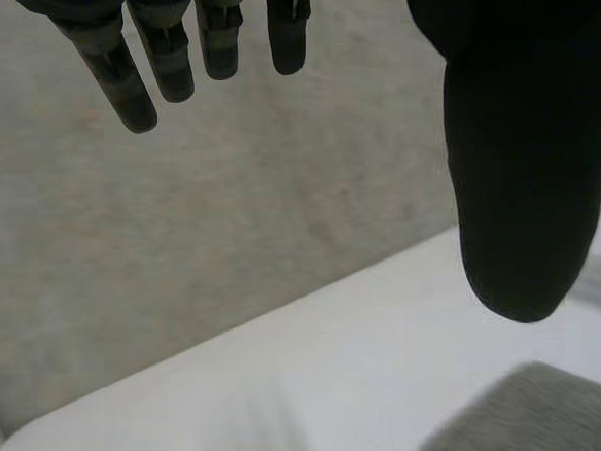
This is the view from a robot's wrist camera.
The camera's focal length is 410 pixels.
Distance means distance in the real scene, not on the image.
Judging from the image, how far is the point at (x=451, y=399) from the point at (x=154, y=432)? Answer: approx. 37.0 cm
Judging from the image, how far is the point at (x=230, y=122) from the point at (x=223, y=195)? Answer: approx. 12.0 cm
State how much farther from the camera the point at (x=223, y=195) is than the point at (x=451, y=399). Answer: approx. 27.0 cm
